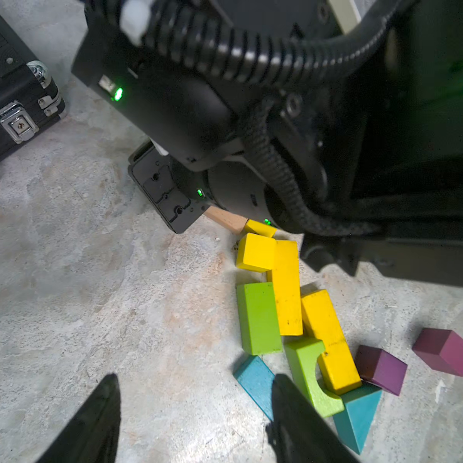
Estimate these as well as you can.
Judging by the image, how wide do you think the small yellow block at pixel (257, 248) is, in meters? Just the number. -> 0.035
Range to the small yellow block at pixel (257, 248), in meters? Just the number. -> 0.257
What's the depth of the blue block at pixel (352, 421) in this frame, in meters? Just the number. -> 0.230
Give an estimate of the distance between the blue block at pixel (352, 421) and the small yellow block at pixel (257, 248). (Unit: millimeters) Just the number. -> 165
